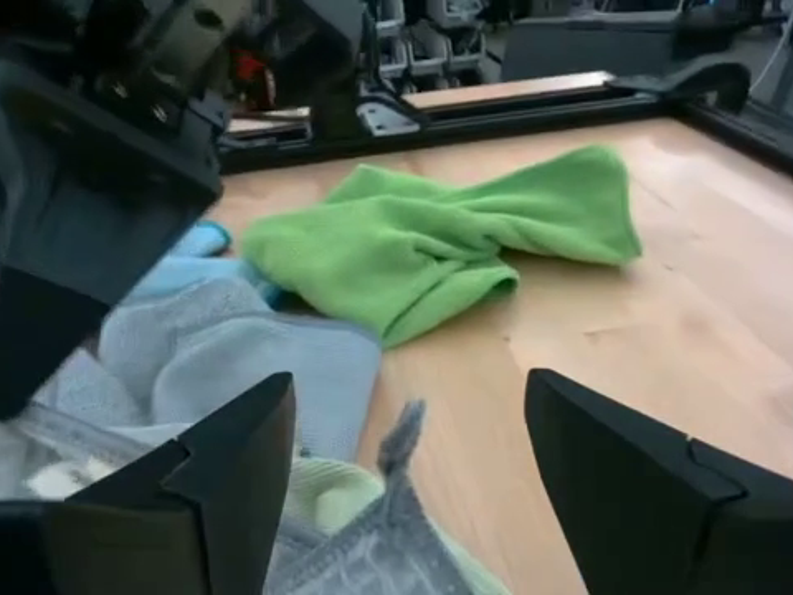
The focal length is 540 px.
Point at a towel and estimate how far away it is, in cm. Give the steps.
Pixel: (382, 255)
Endpoints: (285, 289), (624, 167)
Size in pixels = sqrt((624 - 285)^2 + (289 - 167)^2) = 360 px
Real size: about 23.4 cm
Depth = focal length * real size / size in pixels = 540 * 23.4 / 360 = 35.1 cm
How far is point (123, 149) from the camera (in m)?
0.131
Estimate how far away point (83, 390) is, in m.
0.270
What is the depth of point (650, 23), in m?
1.667
